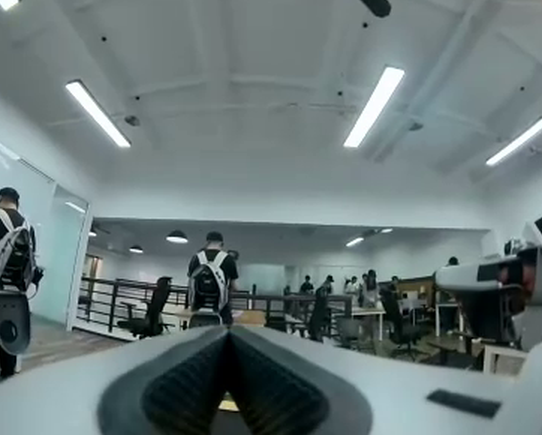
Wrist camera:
the surface at <113, 29> ↔ the surface at <138, 89> distance - 93 centimetres.
the surface at <396, 264> ↔ the surface at <291, 270> distance - 281 centimetres.
the surface at <394, 147> ↔ the surface at <244, 48> distance - 284 centimetres.
closest to lens, the surface at <396, 264> or the surface at <394, 147> - The surface at <394, 147>.
the surface at <291, 270> range from camera - 493 centimetres.
